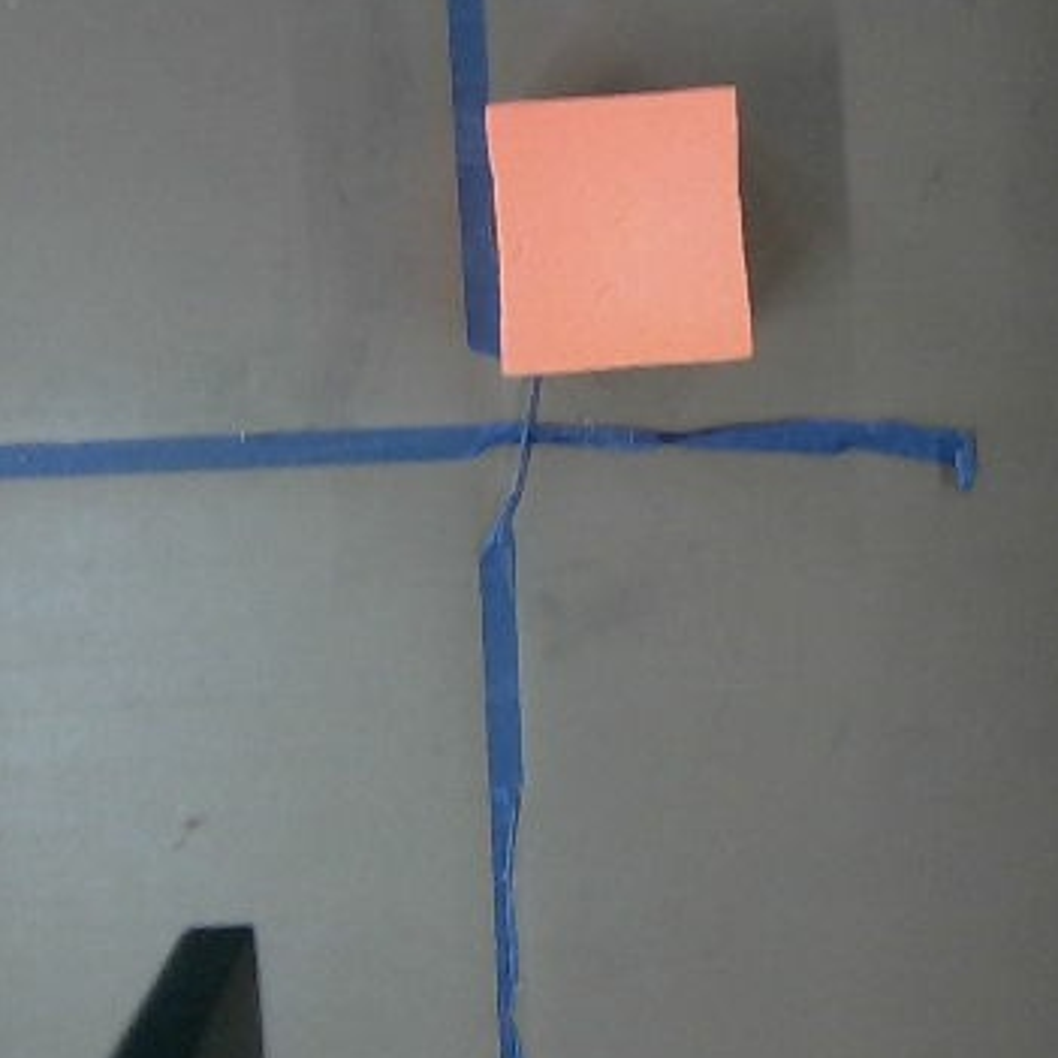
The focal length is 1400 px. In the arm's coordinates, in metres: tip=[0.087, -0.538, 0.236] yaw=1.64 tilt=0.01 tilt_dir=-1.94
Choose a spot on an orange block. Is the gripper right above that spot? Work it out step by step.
Orange block: at (616, 188)
Where the gripper would land: (630, 567)
Offset right in the image ≈ -0.003 m
Offset up in the image ≈ 0.100 m
Image right, in the arm's axes = (cos(yaw), sin(yaw)) = (cos(1.64), sin(1.64)) = (-0.069, 0.998)
Image up, in the arm's axes = (-sin(yaw), cos(yaw)) = (-0.998, -0.069)
Move = offset right · image right + offset up · image up = -0.003 · (-0.069, 0.998) + 0.100 · (-0.998, -0.069) = (-0.100, -0.010) m
Goal = tip + move = (0.087, -0.538) + (-0.100, -0.010) = (-0.013, -0.548) m
Length of the move = √((-0.100)² + (-0.010)²) = 0.100 m
Lined up (within 0.02 m)? 0.100 ≥ 0.02, so no
